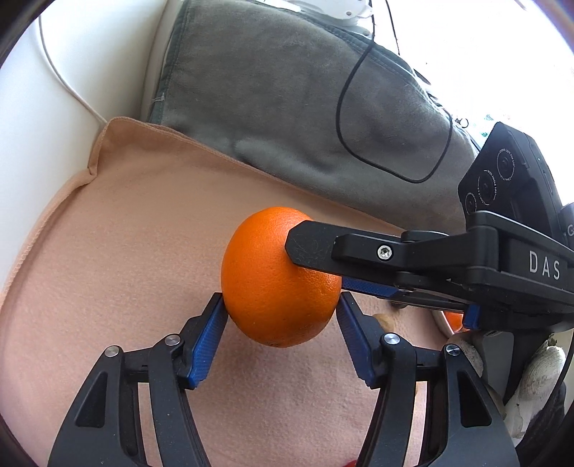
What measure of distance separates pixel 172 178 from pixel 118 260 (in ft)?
0.33

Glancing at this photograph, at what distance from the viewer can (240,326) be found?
9.9 centimetres

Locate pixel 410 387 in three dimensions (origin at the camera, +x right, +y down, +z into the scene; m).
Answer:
(0.039, 0.045, 0.048)

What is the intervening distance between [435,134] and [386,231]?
6.15 inches

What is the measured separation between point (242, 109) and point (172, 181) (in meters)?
0.11

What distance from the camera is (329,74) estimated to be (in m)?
0.17

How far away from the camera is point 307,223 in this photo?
0.09m

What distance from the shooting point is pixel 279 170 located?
24.3 centimetres

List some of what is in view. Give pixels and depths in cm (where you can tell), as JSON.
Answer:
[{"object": "black cable", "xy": [344, 89]}, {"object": "grey cushion", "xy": [287, 101], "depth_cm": 19.4}, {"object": "peach cloth", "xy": [126, 252], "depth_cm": 13.3}]

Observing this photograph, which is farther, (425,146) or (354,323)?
(425,146)

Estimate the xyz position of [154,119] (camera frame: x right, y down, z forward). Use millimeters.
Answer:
(-141, -131, 185)

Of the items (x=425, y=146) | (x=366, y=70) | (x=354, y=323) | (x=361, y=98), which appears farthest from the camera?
(x=425, y=146)

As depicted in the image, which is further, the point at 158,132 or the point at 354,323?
the point at 158,132

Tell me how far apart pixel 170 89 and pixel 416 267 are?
265 millimetres

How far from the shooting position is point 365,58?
0.14 metres

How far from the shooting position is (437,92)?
1.187ft

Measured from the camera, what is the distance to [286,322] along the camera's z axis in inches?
3.50

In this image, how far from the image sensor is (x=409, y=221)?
289mm
